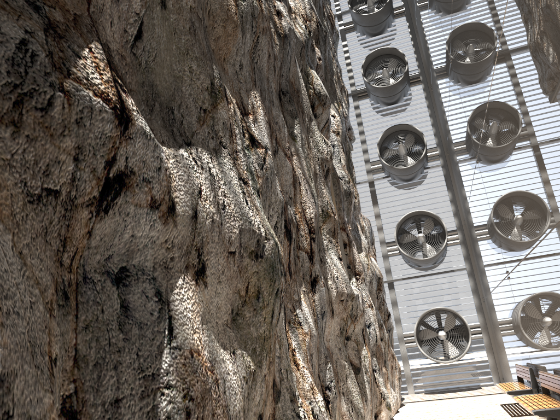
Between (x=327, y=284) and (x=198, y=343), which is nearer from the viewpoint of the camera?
(x=198, y=343)

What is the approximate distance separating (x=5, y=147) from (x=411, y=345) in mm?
15548

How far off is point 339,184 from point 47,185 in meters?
8.48

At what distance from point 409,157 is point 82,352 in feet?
49.9

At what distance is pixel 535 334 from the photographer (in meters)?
8.22

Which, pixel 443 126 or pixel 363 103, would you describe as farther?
pixel 363 103

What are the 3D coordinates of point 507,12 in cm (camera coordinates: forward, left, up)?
(574, -269, 233)

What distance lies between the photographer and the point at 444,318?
14588mm

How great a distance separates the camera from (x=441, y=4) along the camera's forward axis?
10750 mm

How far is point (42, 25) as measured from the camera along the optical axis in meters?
2.09

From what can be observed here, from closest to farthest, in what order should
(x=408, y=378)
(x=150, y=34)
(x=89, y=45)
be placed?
(x=89, y=45) < (x=150, y=34) < (x=408, y=378)

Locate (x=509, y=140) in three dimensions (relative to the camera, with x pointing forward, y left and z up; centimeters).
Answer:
(700, -332, 101)

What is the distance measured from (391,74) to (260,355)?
16.3 metres

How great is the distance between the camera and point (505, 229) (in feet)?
29.2

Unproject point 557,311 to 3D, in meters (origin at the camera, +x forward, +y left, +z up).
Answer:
(6.39, -3.65, -1.34)

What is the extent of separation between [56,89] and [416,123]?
1678 centimetres

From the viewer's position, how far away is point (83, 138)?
209 cm

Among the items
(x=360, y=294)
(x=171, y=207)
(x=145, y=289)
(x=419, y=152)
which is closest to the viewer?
(x=145, y=289)

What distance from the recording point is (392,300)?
1617 centimetres

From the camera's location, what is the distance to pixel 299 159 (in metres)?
6.73

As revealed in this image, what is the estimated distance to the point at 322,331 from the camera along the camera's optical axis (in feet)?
19.8

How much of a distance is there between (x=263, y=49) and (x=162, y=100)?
282 cm

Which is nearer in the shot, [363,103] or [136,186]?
[136,186]
